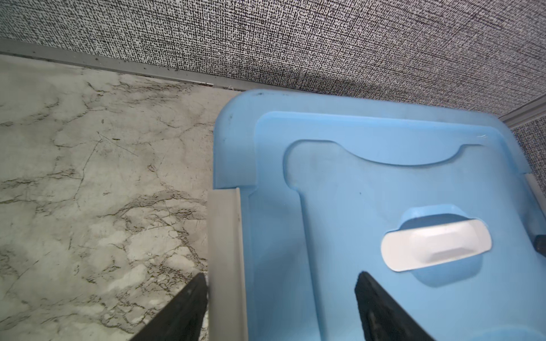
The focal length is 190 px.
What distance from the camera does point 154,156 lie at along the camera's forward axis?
27.8 centimetres

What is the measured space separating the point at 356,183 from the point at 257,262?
0.286ft

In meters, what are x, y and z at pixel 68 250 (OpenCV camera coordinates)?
(-0.247, 0.081, 0.221)

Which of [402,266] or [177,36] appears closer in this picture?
[402,266]

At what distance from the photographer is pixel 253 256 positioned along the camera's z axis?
0.353 ft

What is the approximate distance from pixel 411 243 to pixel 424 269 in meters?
0.02

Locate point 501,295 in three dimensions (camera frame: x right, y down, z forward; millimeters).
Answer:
(171, 87, 147)

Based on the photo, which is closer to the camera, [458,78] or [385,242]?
[385,242]

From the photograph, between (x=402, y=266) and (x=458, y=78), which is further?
(x=458, y=78)

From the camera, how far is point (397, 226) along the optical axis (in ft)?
0.46

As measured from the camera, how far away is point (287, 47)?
342mm

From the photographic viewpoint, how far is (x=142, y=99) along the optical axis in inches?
11.74

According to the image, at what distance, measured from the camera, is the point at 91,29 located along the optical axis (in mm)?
290

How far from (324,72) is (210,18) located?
0.735ft

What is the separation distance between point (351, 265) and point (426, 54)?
44.3 centimetres

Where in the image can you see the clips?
[226,251]

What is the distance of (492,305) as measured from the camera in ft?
0.47

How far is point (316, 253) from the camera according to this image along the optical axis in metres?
0.12
